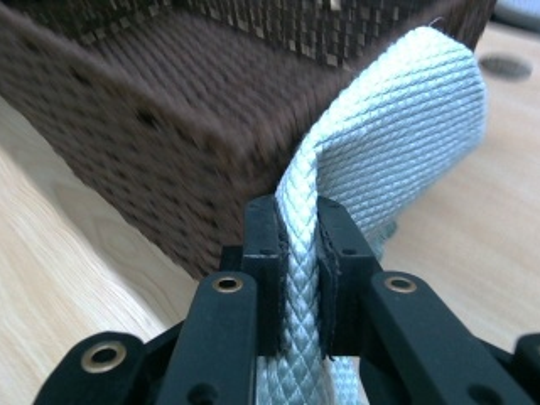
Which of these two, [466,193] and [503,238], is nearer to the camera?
[503,238]

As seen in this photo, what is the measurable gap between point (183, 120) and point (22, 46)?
14.3 centimetres

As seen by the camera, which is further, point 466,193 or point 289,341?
point 466,193

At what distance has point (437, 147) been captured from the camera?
142 millimetres

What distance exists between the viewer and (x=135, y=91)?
0.134m

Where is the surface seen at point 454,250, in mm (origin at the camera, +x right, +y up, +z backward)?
(116, -30, -234)

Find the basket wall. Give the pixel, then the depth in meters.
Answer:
[112, 144], 0.185 meters

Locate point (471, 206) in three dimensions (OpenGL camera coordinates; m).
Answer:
(0.139, -0.003, -0.257)

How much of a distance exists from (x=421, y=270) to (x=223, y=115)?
198mm

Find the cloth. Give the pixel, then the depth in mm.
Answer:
[399, 125], 120 mm

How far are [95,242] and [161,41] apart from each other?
10.51 inches

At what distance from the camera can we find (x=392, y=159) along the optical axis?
13.1 cm

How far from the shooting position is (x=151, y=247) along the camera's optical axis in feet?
0.780

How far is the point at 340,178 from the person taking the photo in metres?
0.123

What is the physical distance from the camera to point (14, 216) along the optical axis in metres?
0.257

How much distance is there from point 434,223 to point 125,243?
0.676ft

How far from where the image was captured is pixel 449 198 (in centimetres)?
26.3

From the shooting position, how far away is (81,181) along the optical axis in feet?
0.912

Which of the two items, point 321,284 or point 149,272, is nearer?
point 321,284
